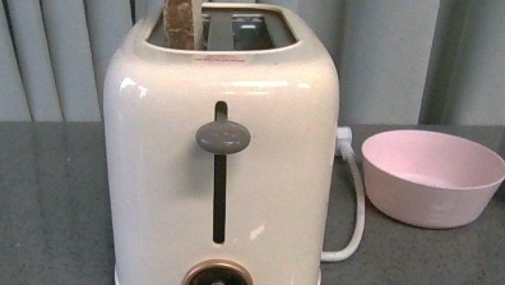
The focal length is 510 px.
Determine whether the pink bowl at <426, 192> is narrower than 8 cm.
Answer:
No
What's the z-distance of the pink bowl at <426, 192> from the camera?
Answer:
Around 38.9 cm
